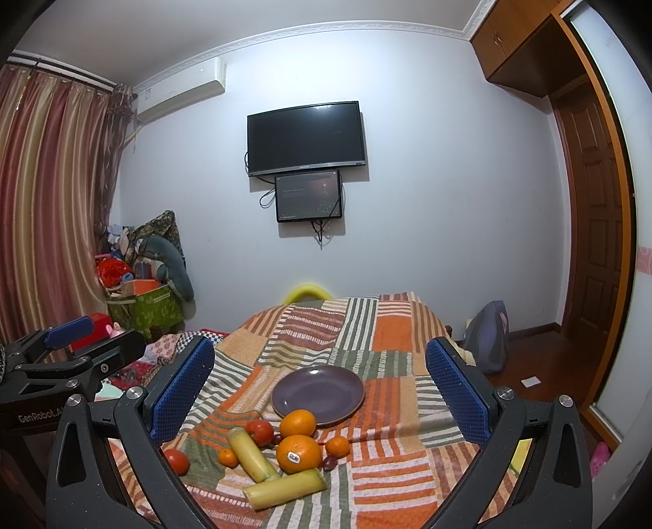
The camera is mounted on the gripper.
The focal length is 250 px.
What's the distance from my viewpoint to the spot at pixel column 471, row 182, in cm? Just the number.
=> 133.9
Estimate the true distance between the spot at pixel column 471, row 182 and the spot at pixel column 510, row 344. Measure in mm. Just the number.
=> 1237
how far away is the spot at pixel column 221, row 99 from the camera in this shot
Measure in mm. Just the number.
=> 1434
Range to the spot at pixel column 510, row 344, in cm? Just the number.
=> 144.4
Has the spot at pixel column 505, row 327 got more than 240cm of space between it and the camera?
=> no
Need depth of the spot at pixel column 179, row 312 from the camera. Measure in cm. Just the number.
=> 166.6
